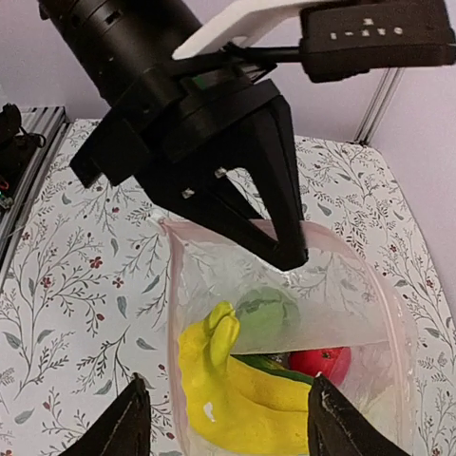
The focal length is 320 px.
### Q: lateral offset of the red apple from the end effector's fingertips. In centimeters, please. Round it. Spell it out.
right eleven centimetres

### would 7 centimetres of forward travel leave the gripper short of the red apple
yes

